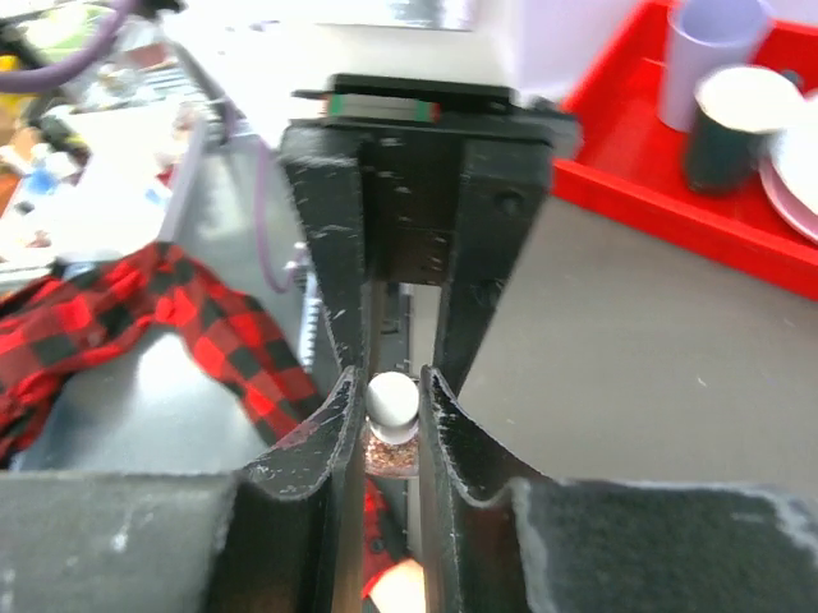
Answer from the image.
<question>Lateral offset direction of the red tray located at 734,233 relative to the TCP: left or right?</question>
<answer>right</answer>
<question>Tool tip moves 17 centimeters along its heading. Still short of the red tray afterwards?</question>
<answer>yes</answer>
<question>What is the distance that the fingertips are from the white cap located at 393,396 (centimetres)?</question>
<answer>1.7 centimeters</answer>
